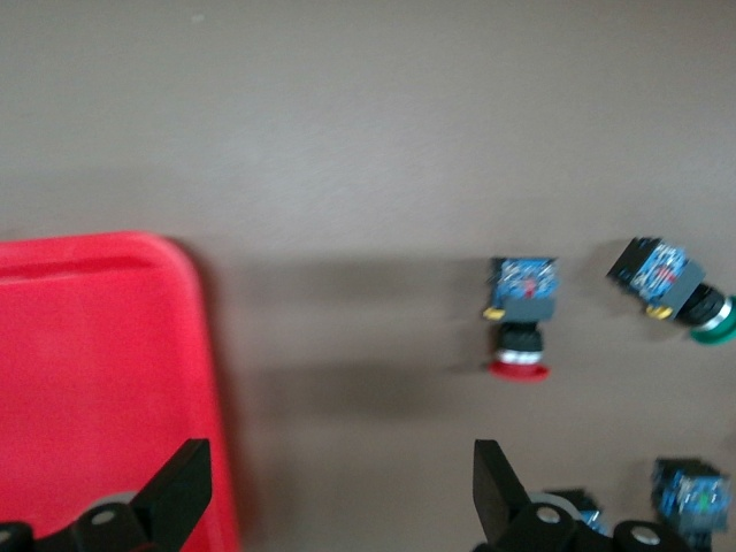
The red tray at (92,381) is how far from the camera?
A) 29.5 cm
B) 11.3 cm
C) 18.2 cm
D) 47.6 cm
A)
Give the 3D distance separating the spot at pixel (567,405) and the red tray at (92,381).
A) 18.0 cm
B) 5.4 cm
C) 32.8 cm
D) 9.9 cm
C)
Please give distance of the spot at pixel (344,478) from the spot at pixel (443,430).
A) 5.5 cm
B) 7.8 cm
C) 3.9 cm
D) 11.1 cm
B)
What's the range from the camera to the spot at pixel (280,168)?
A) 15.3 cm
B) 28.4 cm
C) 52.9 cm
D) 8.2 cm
B)
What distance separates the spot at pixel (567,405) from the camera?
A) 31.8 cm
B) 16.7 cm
A)
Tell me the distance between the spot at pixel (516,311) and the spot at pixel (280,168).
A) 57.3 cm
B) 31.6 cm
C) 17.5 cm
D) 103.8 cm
C)
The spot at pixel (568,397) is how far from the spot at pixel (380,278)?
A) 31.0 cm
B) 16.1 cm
B)
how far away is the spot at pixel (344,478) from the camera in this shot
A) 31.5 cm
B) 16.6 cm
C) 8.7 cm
A)
